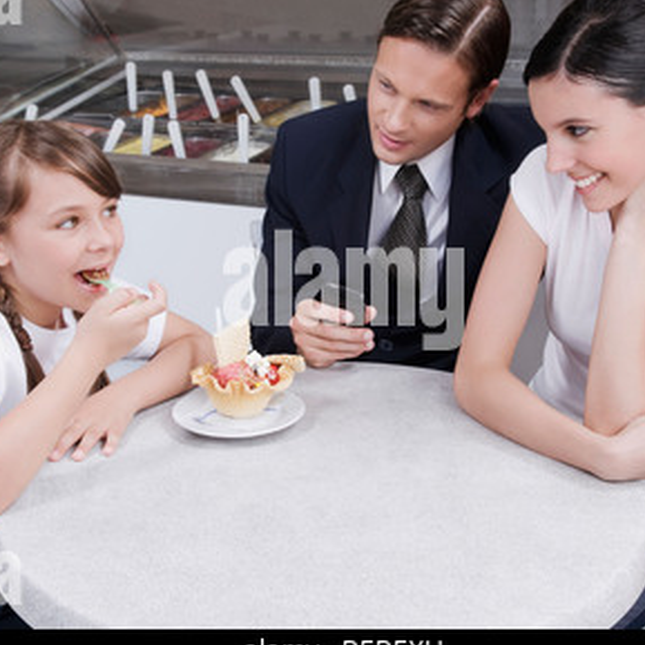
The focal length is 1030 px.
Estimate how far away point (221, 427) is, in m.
1.49
